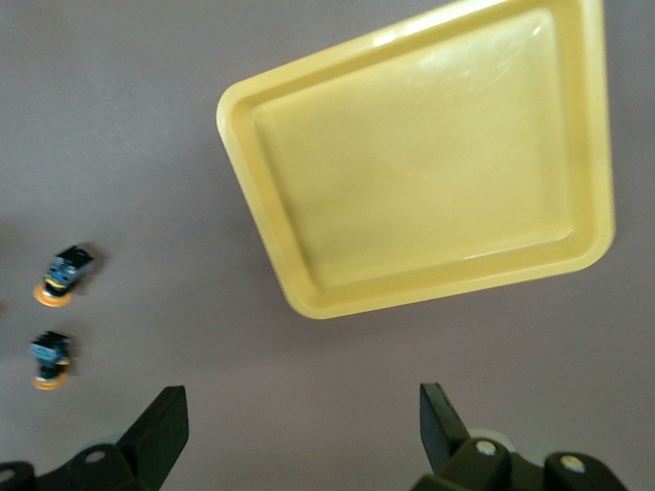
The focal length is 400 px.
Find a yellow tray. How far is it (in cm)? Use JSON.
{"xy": [429, 164], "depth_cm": 39.2}
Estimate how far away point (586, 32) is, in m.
0.306
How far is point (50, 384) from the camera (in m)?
0.579
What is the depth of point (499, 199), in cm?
39.6
